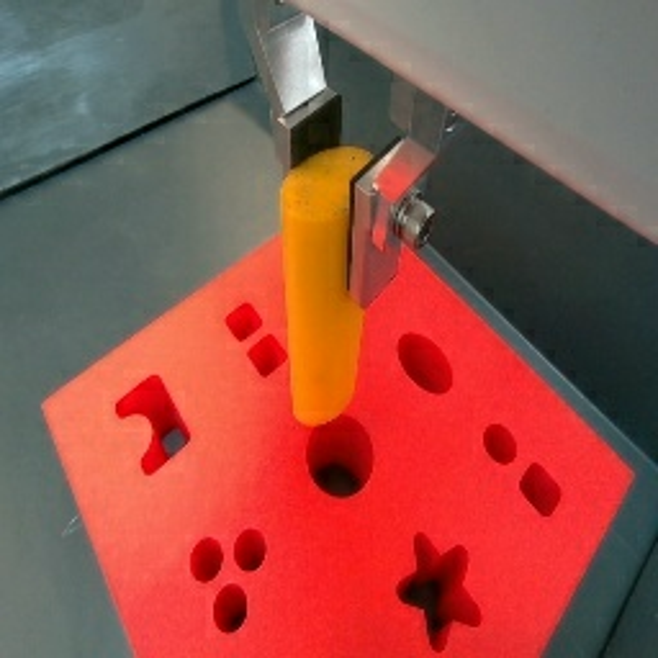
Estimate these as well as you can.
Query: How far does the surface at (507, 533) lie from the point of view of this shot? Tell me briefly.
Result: 7.7 inches.
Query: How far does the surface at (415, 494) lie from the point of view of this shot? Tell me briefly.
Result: 8.0 inches.
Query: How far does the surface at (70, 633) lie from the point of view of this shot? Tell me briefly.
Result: 8.3 inches.
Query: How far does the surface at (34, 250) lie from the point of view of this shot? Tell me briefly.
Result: 13.3 inches.
